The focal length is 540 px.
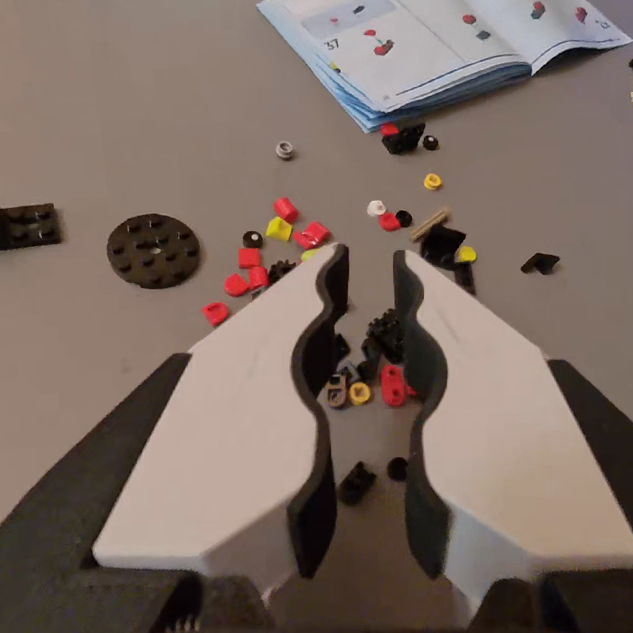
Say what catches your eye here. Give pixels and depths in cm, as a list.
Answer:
- open instruction booklet [440, 35]: 29.1 cm
- black round plate [153, 251]: 21.1 cm

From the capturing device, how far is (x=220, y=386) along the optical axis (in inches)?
3.59

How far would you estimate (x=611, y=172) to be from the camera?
29.4 centimetres

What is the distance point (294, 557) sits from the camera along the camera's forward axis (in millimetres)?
73

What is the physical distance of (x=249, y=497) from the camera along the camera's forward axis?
2.87 inches

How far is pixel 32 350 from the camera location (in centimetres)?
18.9

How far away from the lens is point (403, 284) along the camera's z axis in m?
0.124

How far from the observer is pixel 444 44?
0.288 m

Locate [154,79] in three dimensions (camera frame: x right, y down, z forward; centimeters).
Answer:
(-7.0, -11.0, 25.6)

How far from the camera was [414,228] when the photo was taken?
0.803 feet

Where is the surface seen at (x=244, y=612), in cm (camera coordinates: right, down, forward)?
(-0.7, 3.1, 6.0)
